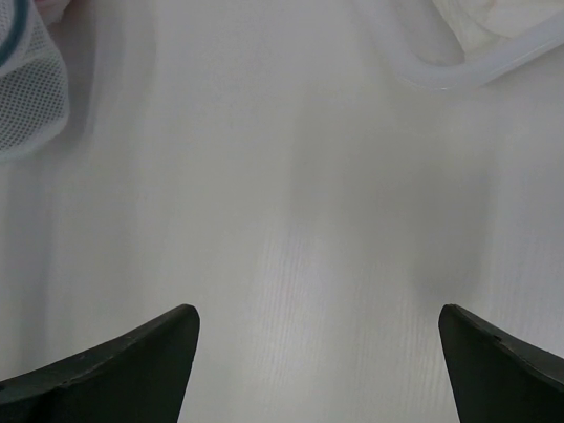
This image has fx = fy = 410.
the white cloth located at (480, 23) L-R distance from jaws:
10.6 centimeters right.
axial distance tip to the white cloth located at (480, 23):
21.0 centimeters.
